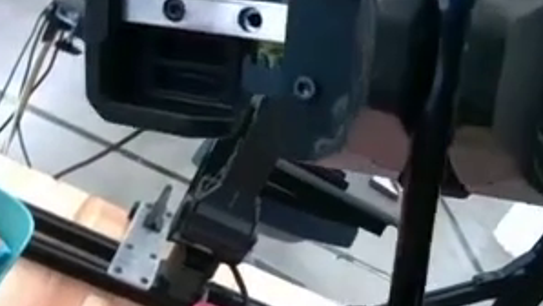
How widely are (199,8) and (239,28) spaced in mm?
11

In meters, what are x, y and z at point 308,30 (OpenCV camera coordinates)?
(0.008, -0.025, 0.125)

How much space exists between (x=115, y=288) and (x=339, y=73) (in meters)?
0.59

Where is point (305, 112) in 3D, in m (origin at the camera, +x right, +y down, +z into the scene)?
(0.008, -0.008, 0.128)

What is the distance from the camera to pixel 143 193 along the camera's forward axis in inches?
104.73

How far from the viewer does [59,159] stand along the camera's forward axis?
8.525ft

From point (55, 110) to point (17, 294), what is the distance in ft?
8.25

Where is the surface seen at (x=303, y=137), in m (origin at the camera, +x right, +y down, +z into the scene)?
(0.007, -0.003, 0.129)

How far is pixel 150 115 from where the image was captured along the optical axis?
16.1 cm

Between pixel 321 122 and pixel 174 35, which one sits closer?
pixel 321 122

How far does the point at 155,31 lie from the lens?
0.535 feet

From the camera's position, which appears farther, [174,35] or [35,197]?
[35,197]

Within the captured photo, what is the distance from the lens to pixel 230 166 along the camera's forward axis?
60.4 cm

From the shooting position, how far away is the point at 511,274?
654 mm

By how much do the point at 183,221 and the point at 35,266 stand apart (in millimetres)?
169

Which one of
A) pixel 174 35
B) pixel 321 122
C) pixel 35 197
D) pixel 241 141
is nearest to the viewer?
pixel 321 122

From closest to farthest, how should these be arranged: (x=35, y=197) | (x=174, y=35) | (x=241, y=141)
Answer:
(x=174, y=35) → (x=241, y=141) → (x=35, y=197)

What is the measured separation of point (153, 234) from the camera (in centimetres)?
76.1

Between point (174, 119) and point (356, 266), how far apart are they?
9.453ft

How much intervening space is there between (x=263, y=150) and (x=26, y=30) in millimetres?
3530

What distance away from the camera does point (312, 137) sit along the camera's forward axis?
128 millimetres

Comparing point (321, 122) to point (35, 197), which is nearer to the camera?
point (321, 122)

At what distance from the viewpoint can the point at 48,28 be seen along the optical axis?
1.16 metres
